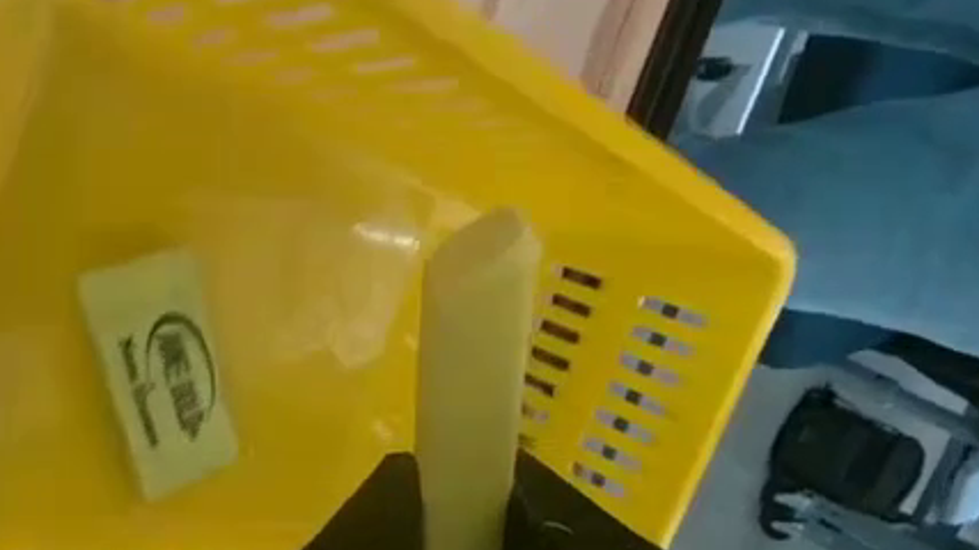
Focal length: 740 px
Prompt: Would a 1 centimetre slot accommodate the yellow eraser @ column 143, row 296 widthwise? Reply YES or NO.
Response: NO

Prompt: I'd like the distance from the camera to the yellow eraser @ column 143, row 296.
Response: 14.1 centimetres.

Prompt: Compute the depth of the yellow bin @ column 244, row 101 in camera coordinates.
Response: Maybe 14.3 centimetres.

